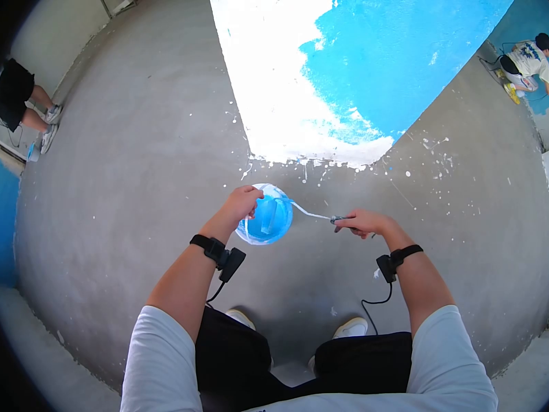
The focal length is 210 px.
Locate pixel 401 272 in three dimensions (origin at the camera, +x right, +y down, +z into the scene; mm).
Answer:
(260, 143, 369)

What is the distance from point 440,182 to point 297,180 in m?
0.650

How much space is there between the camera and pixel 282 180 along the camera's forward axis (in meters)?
0.764

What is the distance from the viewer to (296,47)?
0.304 meters

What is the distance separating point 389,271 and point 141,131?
3.626 feet

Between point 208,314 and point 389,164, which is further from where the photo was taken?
point 389,164

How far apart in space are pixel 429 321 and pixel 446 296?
2.43 inches

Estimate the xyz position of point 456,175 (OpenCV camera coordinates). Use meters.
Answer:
(0.869, -0.137, 0.731)

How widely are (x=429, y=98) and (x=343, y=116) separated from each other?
235 mm

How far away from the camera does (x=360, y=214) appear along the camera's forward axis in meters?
0.507

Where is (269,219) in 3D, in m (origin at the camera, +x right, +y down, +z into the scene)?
(-0.015, 0.038, 0.593)

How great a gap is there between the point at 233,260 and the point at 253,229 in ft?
0.839

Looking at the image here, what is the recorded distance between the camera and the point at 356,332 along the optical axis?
2.006 ft

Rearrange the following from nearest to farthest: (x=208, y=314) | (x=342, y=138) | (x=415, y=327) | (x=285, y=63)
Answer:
(x=415, y=327)
(x=285, y=63)
(x=208, y=314)
(x=342, y=138)

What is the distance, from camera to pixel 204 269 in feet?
1.063

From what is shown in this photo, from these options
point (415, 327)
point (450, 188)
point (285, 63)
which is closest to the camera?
point (415, 327)

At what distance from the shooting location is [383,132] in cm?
53.1

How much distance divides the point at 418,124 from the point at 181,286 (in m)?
1.111

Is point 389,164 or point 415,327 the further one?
point 389,164

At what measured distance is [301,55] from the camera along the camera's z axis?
32.0cm

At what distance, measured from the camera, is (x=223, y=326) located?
1.438ft

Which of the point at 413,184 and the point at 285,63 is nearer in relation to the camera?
the point at 285,63

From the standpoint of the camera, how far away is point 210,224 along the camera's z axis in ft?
1.231
